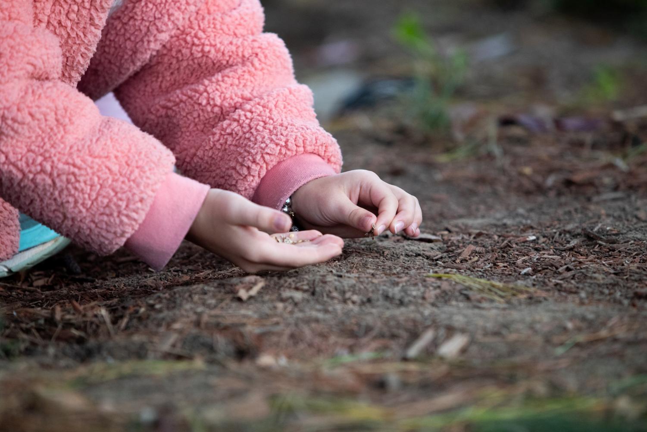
how far is the wood chip at pixel (426, 238) from the pink knit cuff at pixel (167, 220) in real life
That's roughly 27.3 cm.
The wood chip at pixel (426, 238) and the pink knit cuff at pixel (167, 220): which of them is farther from the lens?
The wood chip, I'd say.
Work out how long the pink knit cuff at pixel (167, 220) is.
Maybe 7.3 cm.
Can you estimate how long the wood chip at pixel (426, 238) is?
close to 3.5 cm
